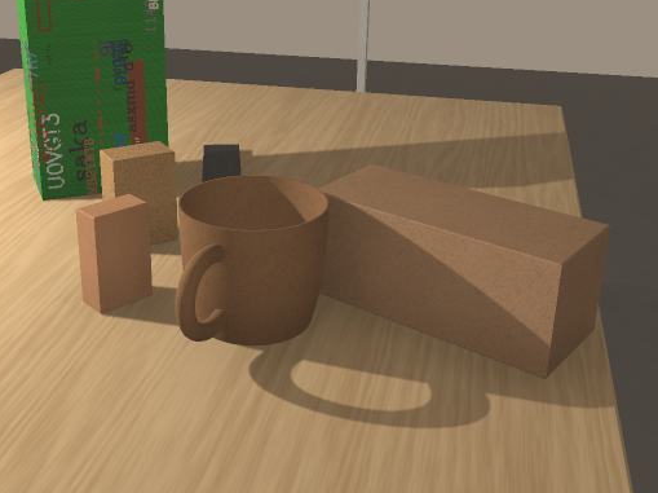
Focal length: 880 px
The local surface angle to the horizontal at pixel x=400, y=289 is 90 degrees.
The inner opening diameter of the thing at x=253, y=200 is 82 mm.
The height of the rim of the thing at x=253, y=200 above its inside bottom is 70 mm.
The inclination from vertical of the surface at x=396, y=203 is 90 degrees.
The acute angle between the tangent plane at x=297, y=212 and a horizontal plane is 88 degrees.
